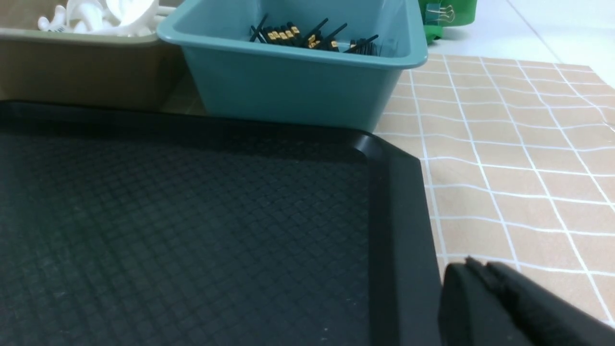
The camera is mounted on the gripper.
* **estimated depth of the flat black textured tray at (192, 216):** 338mm
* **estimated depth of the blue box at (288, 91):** 399mm
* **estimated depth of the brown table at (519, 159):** 422mm
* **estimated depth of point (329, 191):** 369mm
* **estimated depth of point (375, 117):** 421mm
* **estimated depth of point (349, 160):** 406mm
